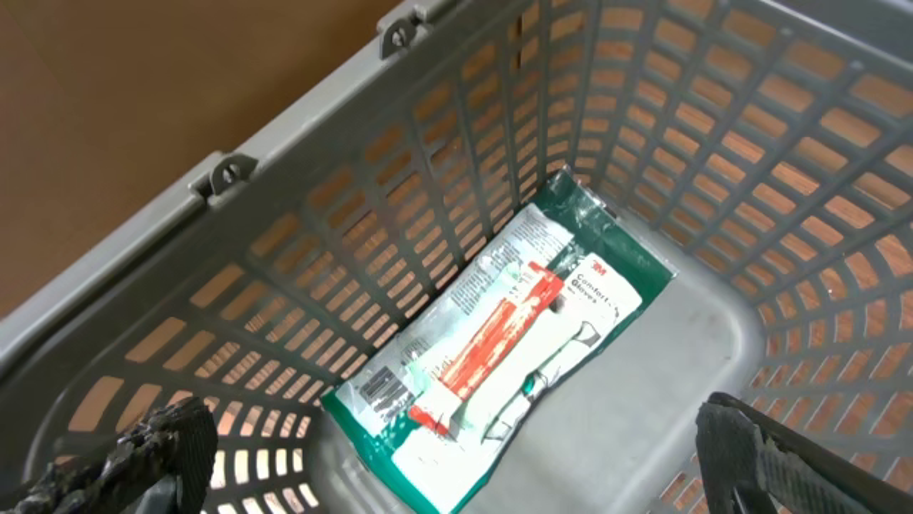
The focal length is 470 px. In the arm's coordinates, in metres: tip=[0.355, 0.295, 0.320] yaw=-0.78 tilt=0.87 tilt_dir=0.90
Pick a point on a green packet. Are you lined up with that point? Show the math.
Green packet: pixel (562, 240)
Spot straight below the gripper: (502, 447)
Offset right in the image ≈ 0.058 m
Offset up in the image ≈ 0.169 m
Image right, in the arm's axes = (cos(yaw), sin(yaw)) = (cos(-0.78), sin(-0.78)) = (0.711, -0.703)
Image up, in the arm's axes = (-sin(yaw), cos(yaw)) = (0.703, 0.711)
Move = offset right × image right + offset up × image up = 0.058 × (0.711, -0.703) + 0.169 × (0.703, 0.711) = (0.160, 0.079) m
Target = tip + move = (0.355, 0.295) + (0.160, 0.079) = (0.515, 0.374) m
Distance to move = √(0.160² + 0.079²) = 0.178 m
Lined up (within 0.02 m)? 0.178 ≥ 0.02, so no
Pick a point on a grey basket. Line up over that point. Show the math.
Grey basket: pixel (721, 109)
Spot straight below the gripper: (502, 447)
Offset right in the image ≈ 0.145 m
Offset up in the image ≈ 0.189 m
Image right, in the arm's axes = (cos(yaw), sin(yaw)) = (cos(-0.78), sin(-0.78)) = (0.711, -0.703)
Image up, in the arm's axes = (-sin(yaw), cos(yaw)) = (0.703, 0.711)
Move = offset right × image right + offset up × image up = 0.145 × (0.711, -0.703) + 0.189 × (0.703, 0.711) = (0.236, 0.032) m
Target = tip + move = (0.355, 0.295) + (0.236, 0.032) = (0.591, 0.327) m
Distance to move = √(0.236² + 0.032²) = 0.238 m
Lined up already (within 0.02 m)? 0.238 ≥ 0.02, so no
